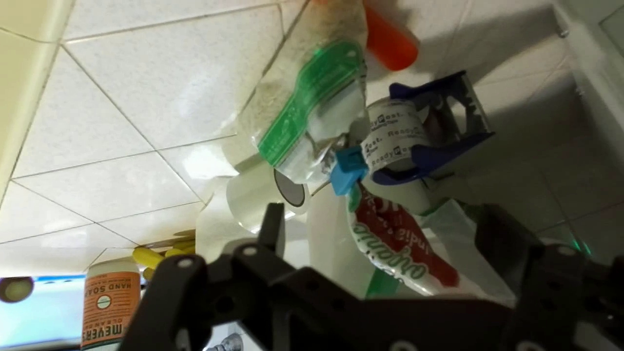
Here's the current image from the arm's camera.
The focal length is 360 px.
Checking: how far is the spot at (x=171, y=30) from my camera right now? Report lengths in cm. The camera is 18.4 centimeters from the spot at (x=171, y=30).
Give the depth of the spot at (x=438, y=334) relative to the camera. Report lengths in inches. Roughly 3.3 inches.
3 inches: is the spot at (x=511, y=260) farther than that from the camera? Yes.
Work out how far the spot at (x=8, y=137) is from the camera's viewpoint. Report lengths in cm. Maybe 22.4 centimeters.
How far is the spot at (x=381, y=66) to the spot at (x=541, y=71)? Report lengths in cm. It comes to 14.8 centimeters.
